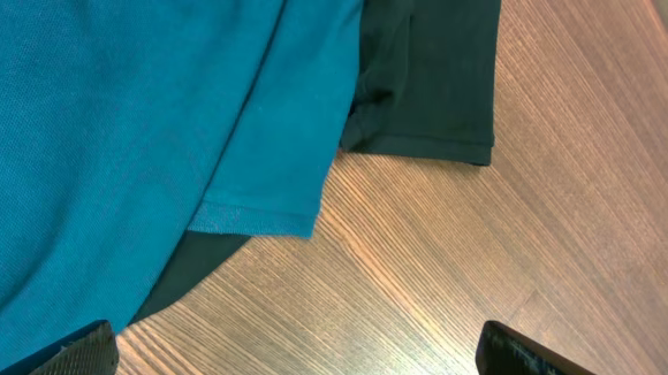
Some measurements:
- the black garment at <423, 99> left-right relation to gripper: Right.
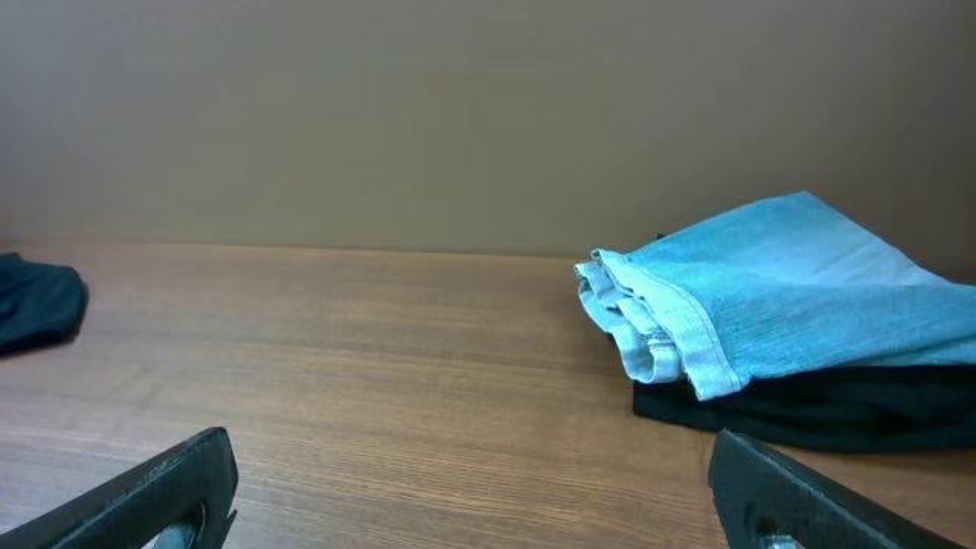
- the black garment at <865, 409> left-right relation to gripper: Right.
